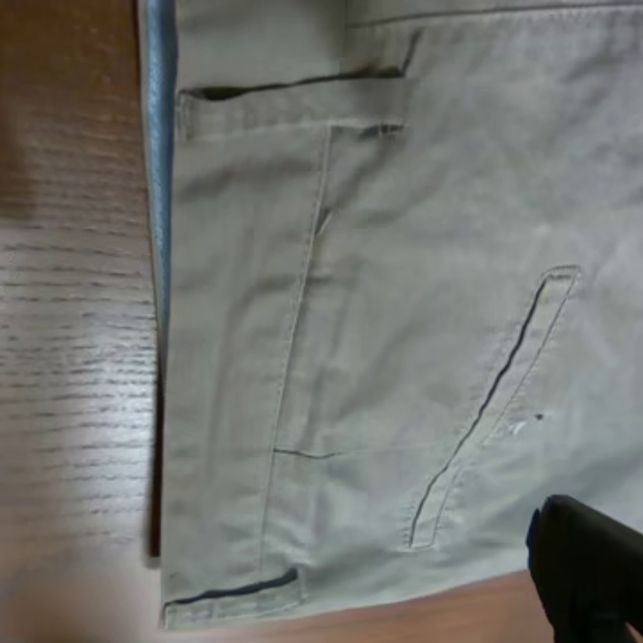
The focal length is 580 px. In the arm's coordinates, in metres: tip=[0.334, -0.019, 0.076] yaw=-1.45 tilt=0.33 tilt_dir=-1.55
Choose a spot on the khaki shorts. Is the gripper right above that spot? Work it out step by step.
Khaki shorts: at (497, 270)
Spot straight below the gripper: (164, 319)
Offset right in the image ≈ 0.089 m
Offset up in the image ≈ 0.012 m
Image right, in the arm's axes = (cos(yaw), sin(yaw)) = (cos(-1.45), sin(-1.45)) = (0.121, -0.993)
Image up, in the arm's axes = (-sin(yaw), cos(yaw)) = (0.993, 0.121)
Move = offset right · image right + offset up · image up = 0.089 · (0.121, -0.993) + 0.012 · (0.993, 0.121) = (0.023, -0.087) m
Goal = tip + move = (0.334, -0.019) + (0.023, -0.087) = (0.357, -0.106) m
Distance to move = √(0.023² + (-0.087)²) = 0.090 m
Lined up (within 0.02 m)? 0.090 ≥ 0.02, so no
